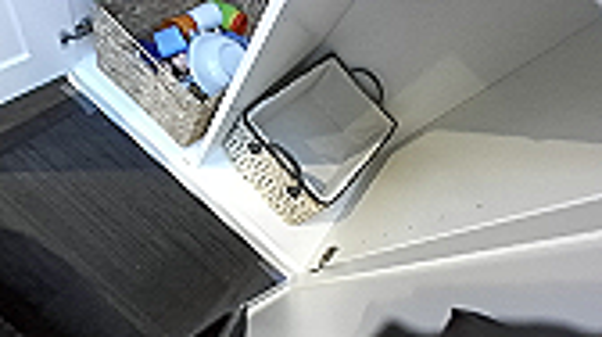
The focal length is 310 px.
Distance of the spot at x=170, y=177 from camera < 50 cm? Write 1 for yes and 0 for no.
Answer: 0
I want to know how far the spot at x=442, y=148 is from the camera.
Answer: 69.9 cm
please estimate depth for the spot at x=381, y=202
Answer: 73.7 cm
